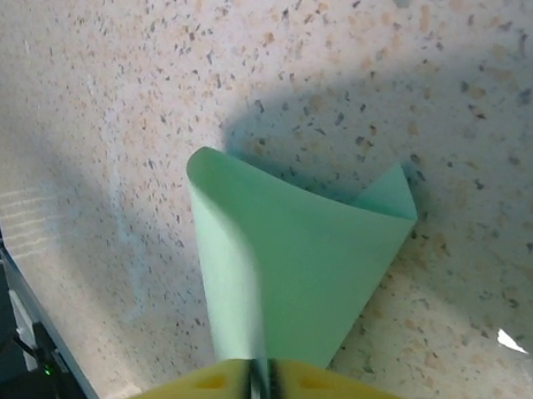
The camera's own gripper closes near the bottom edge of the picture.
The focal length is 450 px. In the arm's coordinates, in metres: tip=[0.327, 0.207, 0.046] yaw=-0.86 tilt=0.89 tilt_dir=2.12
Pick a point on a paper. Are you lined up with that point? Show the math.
Paper: at (312, 267)
Going straight down, the gripper lands at: (380, 313)
Gap right in the picture: about -0.012 m
Gap up in the picture: about 0.013 m
Picture right, in the arm's axes = (cos(yaw), sin(yaw)) = (cos(-0.86), sin(-0.86)) = (0.652, -0.758)
Picture up, in the arm's axes = (-sin(yaw), cos(yaw)) = (0.758, 0.652)
Move = gap right * picture right + gap up * picture up = -0.012 * (0.652, -0.758) + 0.013 * (0.758, 0.652) = (0.002, 0.018) m
New position = tip + move = (0.327, 0.207) + (0.002, 0.018) = (0.329, 0.225) m
Distance to move = sqrt(0.002^2 + 0.018^2) = 0.018 m
Lined up (within 0.02 m)? 0.018 < 0.02, so yes
